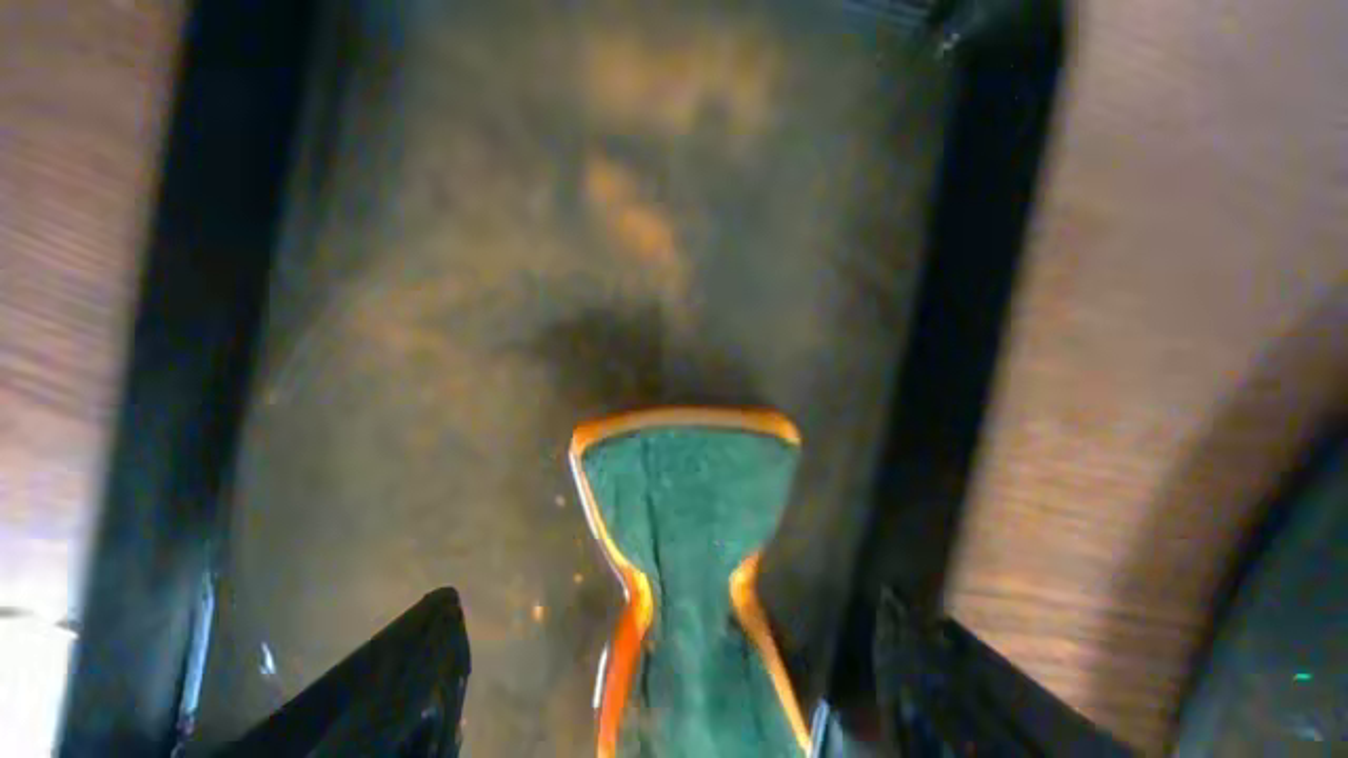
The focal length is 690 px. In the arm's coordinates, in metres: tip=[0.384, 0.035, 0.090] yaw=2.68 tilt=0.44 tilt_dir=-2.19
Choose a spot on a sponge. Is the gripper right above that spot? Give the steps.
Sponge: pixel (685, 525)
Where the gripper would land: (652, 521)
Gap right in the image ≈ 0.008 m
Gap up in the image ≈ 0.000 m
Image right, in the arm's axes = (cos(yaw), sin(yaw)) = (cos(2.68), sin(2.68)) = (-0.895, 0.445)
Image up, in the arm's axes = (-sin(yaw), cos(yaw)) = (-0.445, -0.895)
Move = gap right · image right + gap up · image up = 0.008 · (-0.895, 0.445) + 0.000 · (-0.445, -0.895) = (-0.007, 0.004) m
Target = tip + move = (0.384, 0.035) + (-0.007, 0.004) = (0.377, 0.039) m
Length of the move = √((-0.007)² + 0.004²) = 0.008 m
Lined up (within 0.02 m)? 0.008 < 0.02, so yes
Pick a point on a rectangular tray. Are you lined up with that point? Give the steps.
Rectangular tray: pixel (422, 316)
Where the gripper would land: (652, 521)
Gap right in the image ≈ -0.060 m
Gap up in the image ≈ 0.049 m
Image right, in the arm's axes = (cos(yaw), sin(yaw)) = (cos(2.68), sin(2.68)) = (-0.895, 0.445)
Image up, in the arm's axes = (-sin(yaw), cos(yaw)) = (-0.445, -0.895)
Move = gap right · image right + gap up · image up = -0.060 · (-0.895, 0.445) + 0.049 · (-0.445, -0.895) = (0.032, -0.071) m
Target = tip + move = (0.384, 0.035) + (0.032, -0.071) = (0.416, -0.036) m
Length of the move = √(0.032² + (-0.071)²) = 0.078 m
Lined up (within 0.02 m)? 0.078 ≥ 0.02, so no
